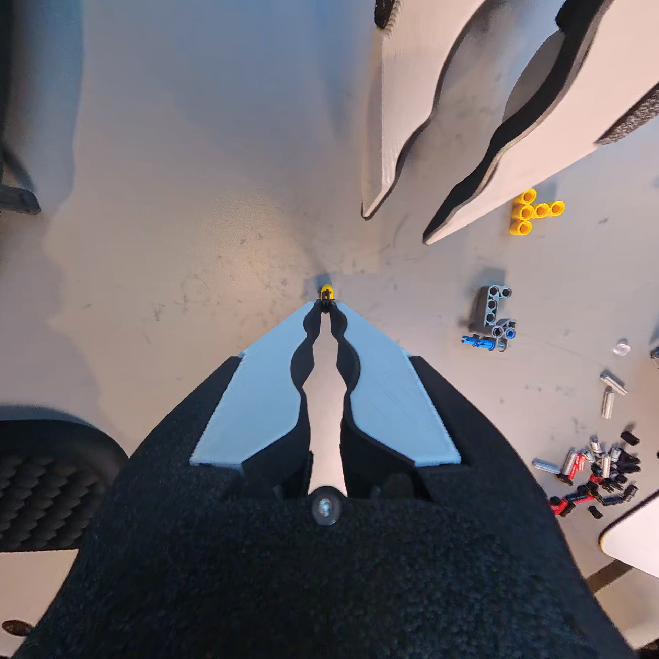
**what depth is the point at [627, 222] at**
About 16.0 cm

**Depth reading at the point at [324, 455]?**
About 22.5 cm

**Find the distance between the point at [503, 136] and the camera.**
About 9.3 cm

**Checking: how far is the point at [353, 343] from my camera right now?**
About 10.2 cm

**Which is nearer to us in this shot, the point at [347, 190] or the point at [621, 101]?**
The point at [621, 101]

